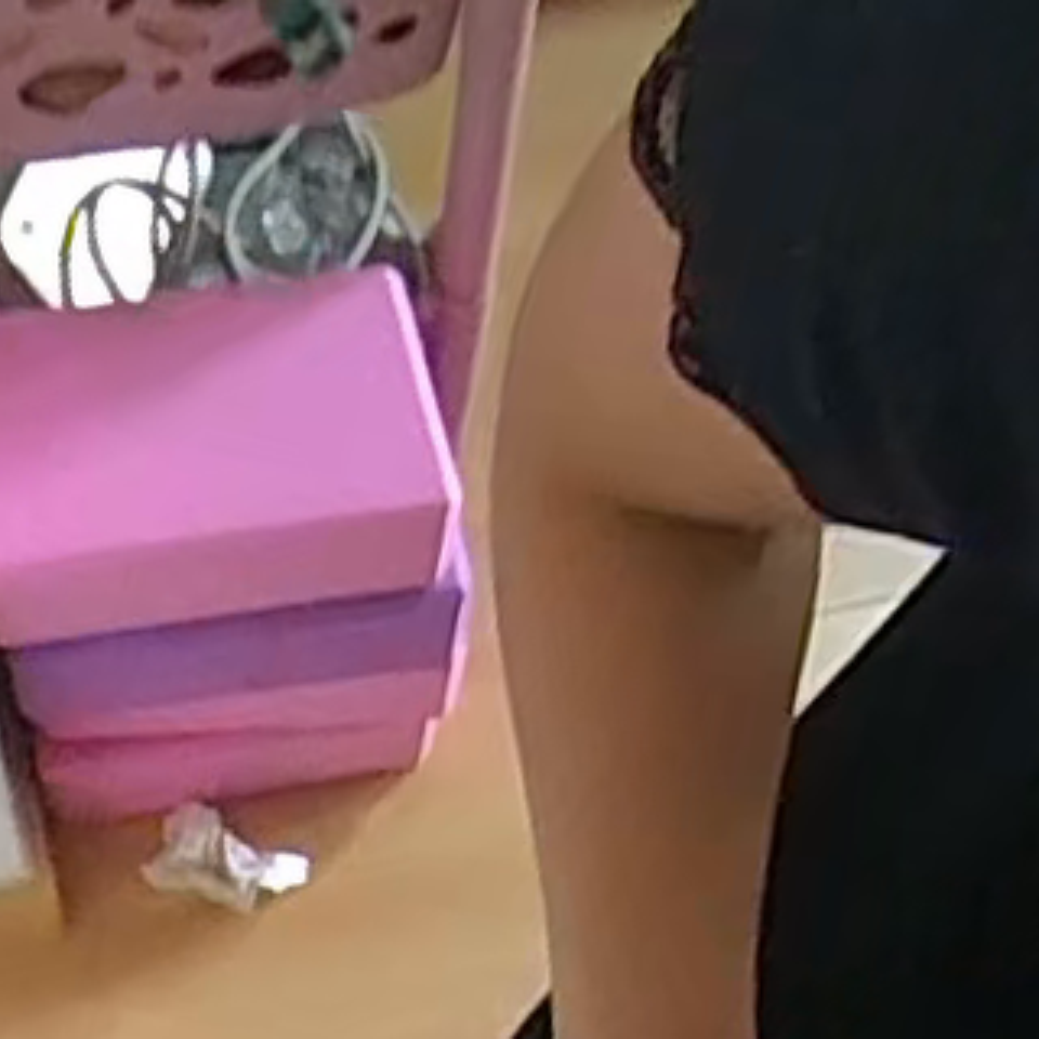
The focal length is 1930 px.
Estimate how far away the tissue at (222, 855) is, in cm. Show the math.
Edge pixels: (163, 819), (305, 886)
Real span: about 8.7 cm
Span in the image = sqrt((305 - 163)^2 + (886 - 819)^2) = 157 px
Depth = focal length * real span / span in the image = 1930 * 8.7 / 157 = 106.9 cm
